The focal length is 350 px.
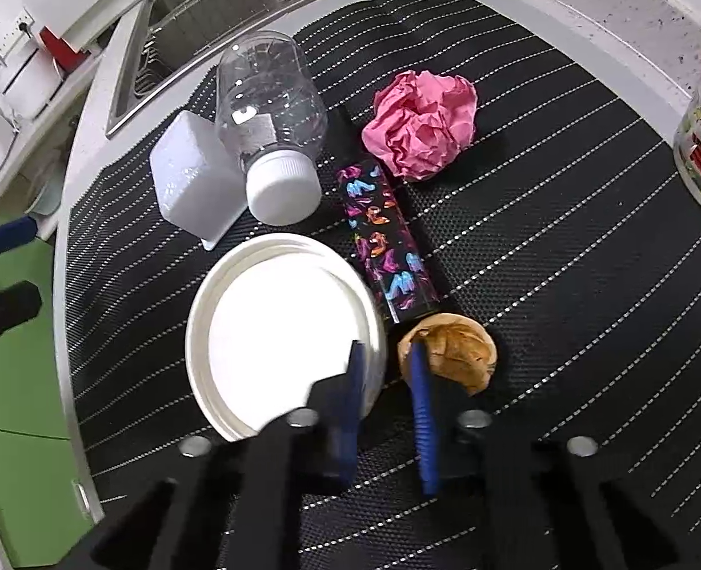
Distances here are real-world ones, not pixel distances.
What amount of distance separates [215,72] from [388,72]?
150 mm

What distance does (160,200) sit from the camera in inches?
6.60

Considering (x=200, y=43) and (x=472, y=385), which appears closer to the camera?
(x=472, y=385)

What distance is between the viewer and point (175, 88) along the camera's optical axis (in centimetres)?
28.4

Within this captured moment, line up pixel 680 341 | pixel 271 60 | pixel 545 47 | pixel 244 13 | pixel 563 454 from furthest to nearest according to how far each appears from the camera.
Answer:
1. pixel 244 13
2. pixel 545 47
3. pixel 271 60
4. pixel 680 341
5. pixel 563 454

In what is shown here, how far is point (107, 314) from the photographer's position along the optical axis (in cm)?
20.8

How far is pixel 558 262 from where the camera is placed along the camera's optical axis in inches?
5.40

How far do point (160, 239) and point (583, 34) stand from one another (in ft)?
1.133

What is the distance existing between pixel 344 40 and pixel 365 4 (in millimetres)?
65

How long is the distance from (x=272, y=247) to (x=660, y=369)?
184mm

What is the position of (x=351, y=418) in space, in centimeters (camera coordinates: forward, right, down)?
(8.4, 0.0, 3.3)

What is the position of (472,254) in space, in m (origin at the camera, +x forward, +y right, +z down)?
(0.150, 0.054, -0.014)

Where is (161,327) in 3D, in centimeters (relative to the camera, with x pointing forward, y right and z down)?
(18.9, -11.4, 2.7)

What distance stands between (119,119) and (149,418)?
0.319m

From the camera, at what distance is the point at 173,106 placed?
0.886 ft

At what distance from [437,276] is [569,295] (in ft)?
0.199

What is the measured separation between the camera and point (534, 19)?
188mm

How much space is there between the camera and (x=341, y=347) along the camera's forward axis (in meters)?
0.134

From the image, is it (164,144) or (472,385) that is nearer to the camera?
(472,385)

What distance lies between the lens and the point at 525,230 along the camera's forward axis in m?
0.146

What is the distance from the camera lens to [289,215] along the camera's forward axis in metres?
0.148

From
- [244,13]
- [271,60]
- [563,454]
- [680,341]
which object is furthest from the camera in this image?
[244,13]

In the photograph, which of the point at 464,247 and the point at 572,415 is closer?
the point at 572,415
